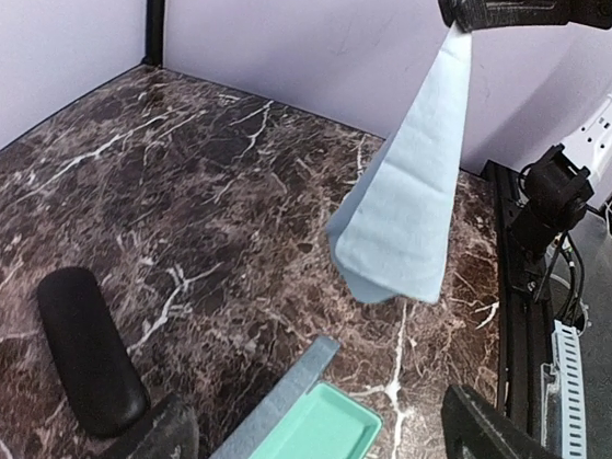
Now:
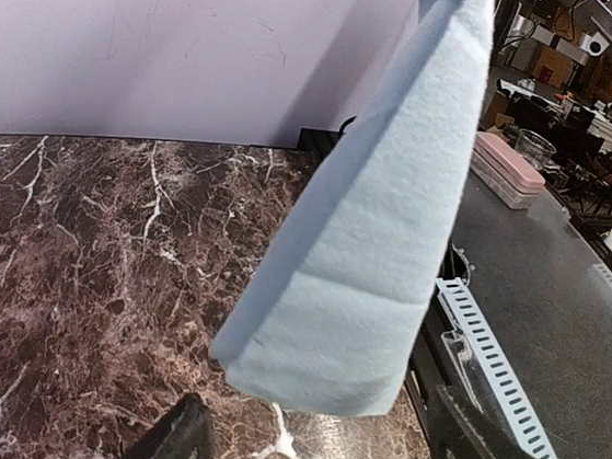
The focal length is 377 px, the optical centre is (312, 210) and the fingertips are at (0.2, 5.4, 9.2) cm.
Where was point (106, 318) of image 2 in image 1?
[295, 252]
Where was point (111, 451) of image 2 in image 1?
[263, 344]
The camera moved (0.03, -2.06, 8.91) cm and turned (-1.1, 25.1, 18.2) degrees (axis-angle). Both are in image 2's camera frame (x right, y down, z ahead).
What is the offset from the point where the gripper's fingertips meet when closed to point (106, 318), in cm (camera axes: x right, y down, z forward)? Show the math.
In image 1: (295, 252)
Lens distortion: too large to triangulate
Depth by eye ≈ 27.3 cm
Right of the camera ≈ -17.2 cm
Down from the camera ≈ 8.9 cm
From the fingertips = (right, down, depth) - fingertips = (-17.2, 8.9, 27.3) - (0.2, 5.4, 9.2) = (-17.4, 3.5, 18.1) cm
Between the fingers? no
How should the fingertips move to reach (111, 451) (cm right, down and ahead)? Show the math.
In image 1: (263, 344)
Lens distortion: too large to triangulate
Depth by eye ≈ 19.2 cm
Right of the camera ≈ -13.6 cm
Down from the camera ≈ 16.2 cm
From the fingertips = (right, down, depth) - fingertips = (-13.6, 16.2, 19.2) - (0.2, 5.4, 9.2) = (-13.8, 10.8, 10.0) cm
Between the fingers? no
